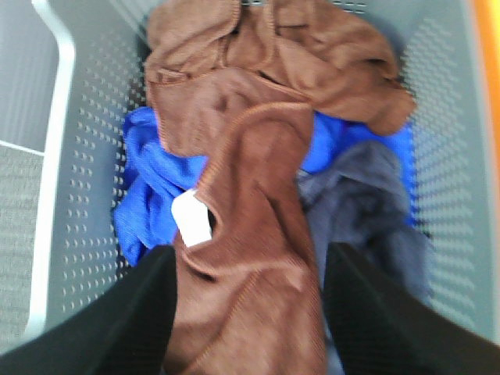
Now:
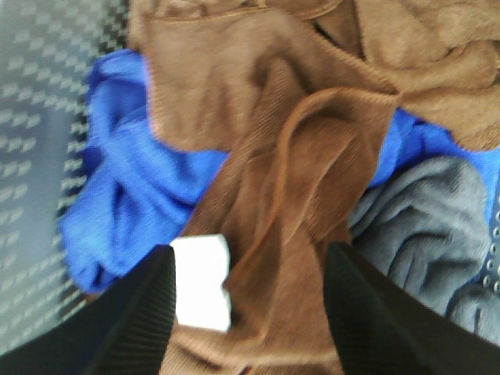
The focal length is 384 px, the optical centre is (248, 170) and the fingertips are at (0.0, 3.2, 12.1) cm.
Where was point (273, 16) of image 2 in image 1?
[229, 71]
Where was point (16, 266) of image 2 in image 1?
[87, 245]
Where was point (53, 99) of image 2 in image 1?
[104, 135]
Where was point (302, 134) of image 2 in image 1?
[249, 132]
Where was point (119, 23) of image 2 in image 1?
[139, 93]
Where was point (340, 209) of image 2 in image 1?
[284, 176]
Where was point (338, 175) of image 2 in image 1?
[279, 155]
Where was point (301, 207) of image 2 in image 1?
[253, 174]
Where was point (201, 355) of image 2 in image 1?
[202, 270]
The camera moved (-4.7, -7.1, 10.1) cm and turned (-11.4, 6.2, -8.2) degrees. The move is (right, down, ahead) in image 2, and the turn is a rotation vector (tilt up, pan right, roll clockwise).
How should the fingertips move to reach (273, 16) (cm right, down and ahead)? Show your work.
Same point in image 1: (229, 71)
Lens distortion: small
With the camera's turn undone = (229, 71) rotated by (11.4, -6.2, 8.2) degrees = (205, -22)
Disparity in x = 205 - 273 = -68 px
Pixels from centre = 205 - 248 = -43 px
Depth = (focal length * move right - pixels from centre * move ahead) / disparity = (384 * (-4.7) - (-43) * 10.1) / (-68) = (-1804.8 - (-434.3)) / (-68) = -1370.5 / (-68) = 20.2 cm
Right of the camera = (x - centre x) * depth / focal length = (273 - 248) * 20.2 / 384 = 1.3 cm
Down from the camera = (y - centre y) * depth / focal length = (16 - 170) * 20.2 / 384 = -8.1 cm
Offset = (right, down, depth) - fingertips = (1.3, -8.1, 20.2) - (0.0, 3.2, 12.1) = (1.3, -11.3, 8.1) cm
Would the fingertips close on that exact spot? no
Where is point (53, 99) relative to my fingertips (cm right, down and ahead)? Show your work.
Same point in image 1: (104, 135)
Lens distortion: small
With the camera's turn undone = (104, 135) rotated by (11.4, -6.2, 8.2) degrees = (59, 26)
Disparity in y = 26 - 99 = -73 px
Pixels from centre = 26 - 170 = -144 px
Depth = (focal length * move down - pixels from centre * move ahead) / disparity = (384 * (-7.1) - (-144) * 10.1) / (-73) = (-2726.4 - (-1454.4)) / (-73) = -1272 / (-73) = 17.4 cm
Right of the camera = (x - centre x) * depth / focal length = (53 - 248) * 17.4 / 384 = -8.8 cm
Down from the camera = (y - centre y) * depth / focal length = (99 - 170) * 17.4 / 384 = -3.2 cm
Offset = (right, down, depth) - fingertips = (-8.8, -3.2, 17.4) - (0.0, 3.2, 12.1) = (-8.8, -6.4, 5.3) cm
Would the fingertips close on that exact spot? no
